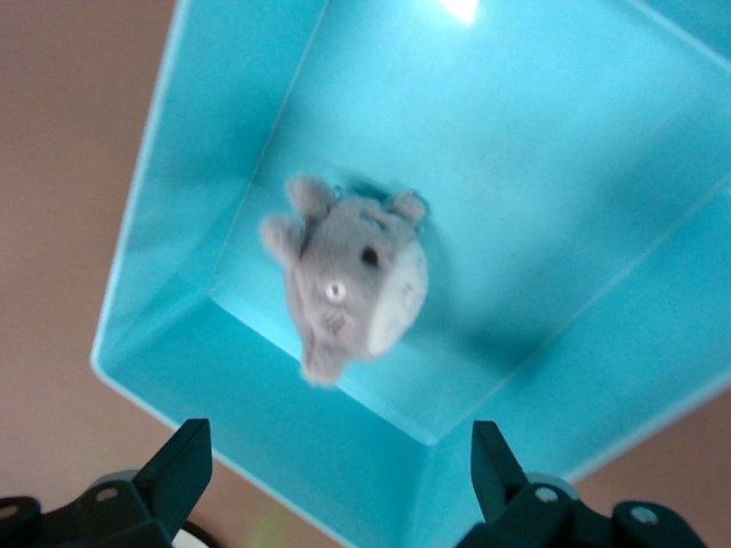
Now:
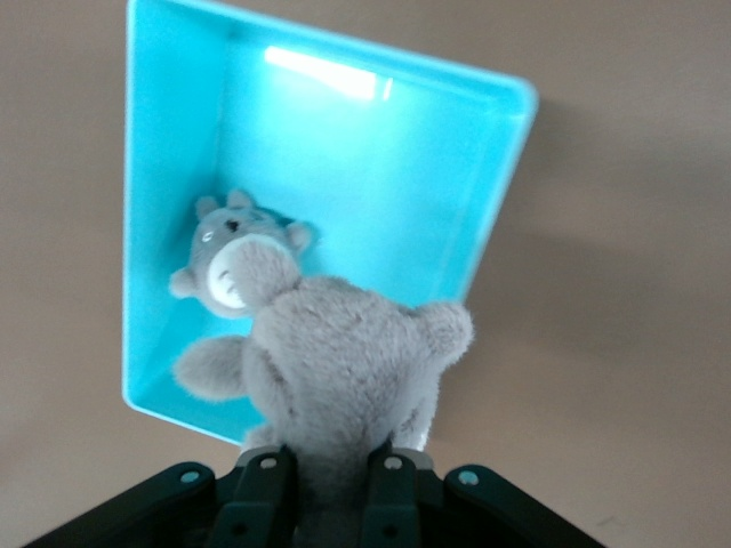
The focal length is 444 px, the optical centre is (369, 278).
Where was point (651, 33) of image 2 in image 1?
out of view
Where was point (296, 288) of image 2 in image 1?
moved
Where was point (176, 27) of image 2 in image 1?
out of view
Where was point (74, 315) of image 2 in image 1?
[50, 209]
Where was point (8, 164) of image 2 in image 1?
out of view
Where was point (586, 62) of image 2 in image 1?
out of view
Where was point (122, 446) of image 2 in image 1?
[82, 373]
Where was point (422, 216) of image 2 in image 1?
[580, 244]
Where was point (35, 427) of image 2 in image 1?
out of view
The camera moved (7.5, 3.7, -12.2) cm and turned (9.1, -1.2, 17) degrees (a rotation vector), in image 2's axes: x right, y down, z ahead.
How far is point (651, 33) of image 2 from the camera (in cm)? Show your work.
In image 1: out of view, so can't triangulate
Depth: about 29.7 cm
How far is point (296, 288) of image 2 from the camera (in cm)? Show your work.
In image 1: it moved, so can't triangulate
Depth: about 13.3 cm
